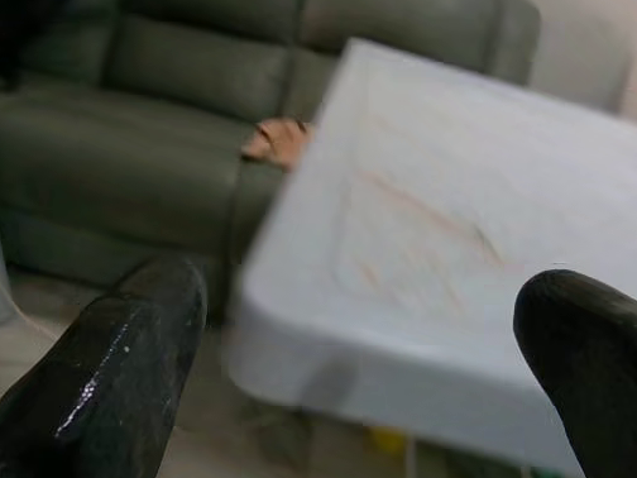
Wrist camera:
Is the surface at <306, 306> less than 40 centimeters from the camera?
Yep.

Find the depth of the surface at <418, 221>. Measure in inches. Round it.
12 inches.

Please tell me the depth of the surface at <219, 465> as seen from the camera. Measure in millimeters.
926 millimeters.

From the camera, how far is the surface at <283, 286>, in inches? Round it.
8 inches.

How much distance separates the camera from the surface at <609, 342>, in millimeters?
74 millimeters.

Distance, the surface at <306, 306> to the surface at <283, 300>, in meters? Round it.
0.01 meters.

